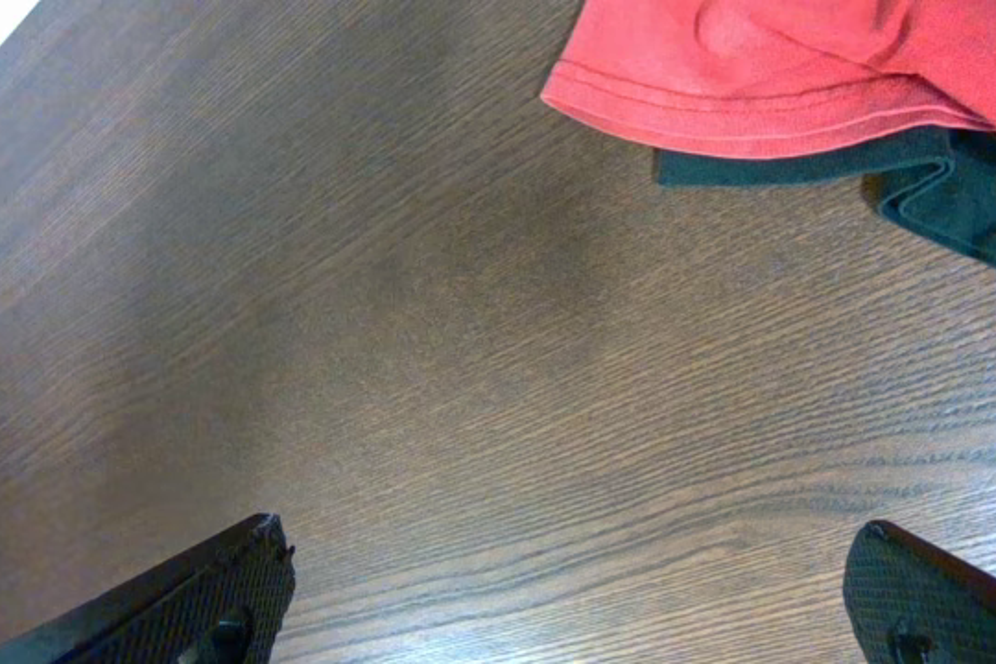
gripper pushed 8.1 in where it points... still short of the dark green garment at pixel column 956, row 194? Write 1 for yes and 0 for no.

0

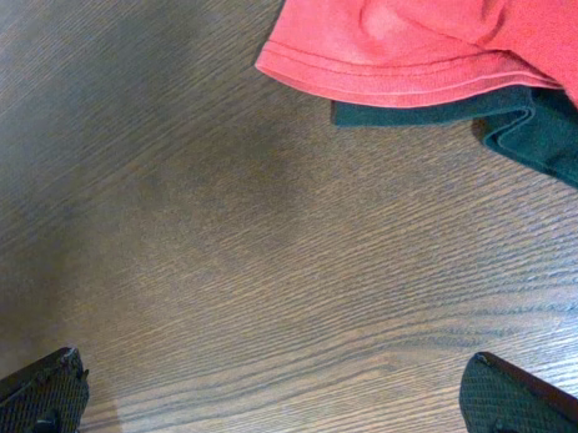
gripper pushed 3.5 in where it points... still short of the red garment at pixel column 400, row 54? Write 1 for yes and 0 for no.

1

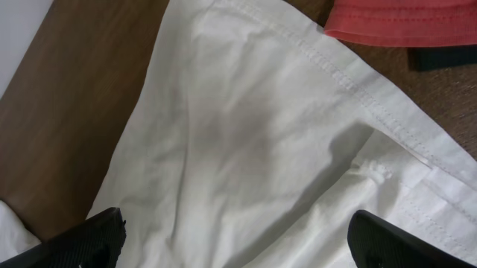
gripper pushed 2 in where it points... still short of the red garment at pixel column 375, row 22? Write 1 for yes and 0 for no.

1

